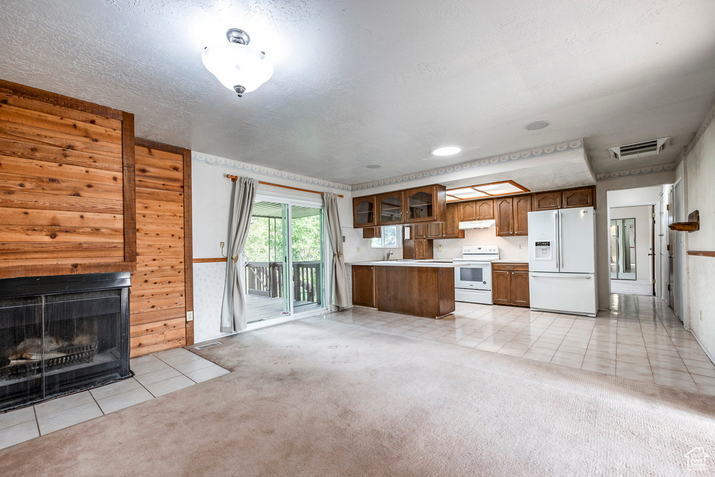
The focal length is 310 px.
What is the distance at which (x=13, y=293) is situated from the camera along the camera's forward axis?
2.31m

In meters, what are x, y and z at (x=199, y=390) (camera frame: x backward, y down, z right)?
(-2.60, 1.26, -1.31)

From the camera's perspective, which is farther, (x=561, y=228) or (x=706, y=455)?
(x=561, y=228)

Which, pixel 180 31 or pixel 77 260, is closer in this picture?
pixel 180 31

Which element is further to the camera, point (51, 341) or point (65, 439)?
point (51, 341)

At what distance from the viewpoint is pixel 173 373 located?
2951 mm

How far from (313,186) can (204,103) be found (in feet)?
9.56

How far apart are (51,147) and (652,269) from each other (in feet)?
35.1

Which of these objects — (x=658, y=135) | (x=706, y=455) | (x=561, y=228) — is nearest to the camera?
(x=706, y=455)

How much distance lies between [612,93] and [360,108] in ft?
6.83

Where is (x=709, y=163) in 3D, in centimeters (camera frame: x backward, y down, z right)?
(-296, -71, 332)

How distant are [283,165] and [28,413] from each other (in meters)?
3.57

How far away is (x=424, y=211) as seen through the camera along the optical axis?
5.20 m

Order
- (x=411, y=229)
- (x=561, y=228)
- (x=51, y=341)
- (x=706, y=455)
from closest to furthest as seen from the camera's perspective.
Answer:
1. (x=706, y=455)
2. (x=51, y=341)
3. (x=561, y=228)
4. (x=411, y=229)

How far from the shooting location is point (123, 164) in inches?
112

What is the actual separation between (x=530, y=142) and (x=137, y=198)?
456 centimetres

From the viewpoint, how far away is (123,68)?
2.15 metres

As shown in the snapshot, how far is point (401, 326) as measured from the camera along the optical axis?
4.58 meters

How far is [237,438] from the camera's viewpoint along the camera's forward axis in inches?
76.3

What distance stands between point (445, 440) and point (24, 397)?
3.11m

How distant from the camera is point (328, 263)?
5.70m

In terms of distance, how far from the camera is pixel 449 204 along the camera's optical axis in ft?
22.8

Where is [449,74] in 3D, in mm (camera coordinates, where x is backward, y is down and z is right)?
(-2270, -1183, 662)
